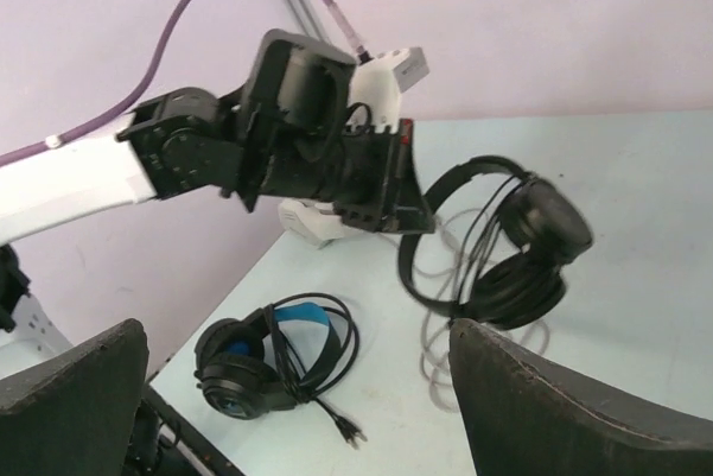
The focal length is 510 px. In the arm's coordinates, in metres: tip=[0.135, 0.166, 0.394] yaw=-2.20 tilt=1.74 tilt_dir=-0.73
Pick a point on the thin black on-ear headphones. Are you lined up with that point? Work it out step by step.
Thin black on-ear headphones: at (515, 292)
Going straight down, the gripper lands: below the picture
Error right in the picture ≈ 0.065 m
Error up in the picture ≈ 0.177 m
Picture right, in the arm's axes = (cos(yaw), sin(yaw)) = (cos(-2.20), sin(-2.20)) = (-0.589, -0.808)
Picture up, in the arm's axes = (-sin(yaw), cos(yaw)) = (0.808, -0.589)
Move = error right · picture right + error up · picture up = 0.065 · (-0.589, -0.808) + 0.177 · (0.808, -0.589) = (0.105, -0.157) m
New position = tip + move = (0.135, 0.166) + (0.105, -0.157) = (0.240, 0.009) m
Length of the move = √(0.105² + (-0.157)²) = 0.189 m
Lined up (within 0.02 m)? 0.189 ≥ 0.02, so no
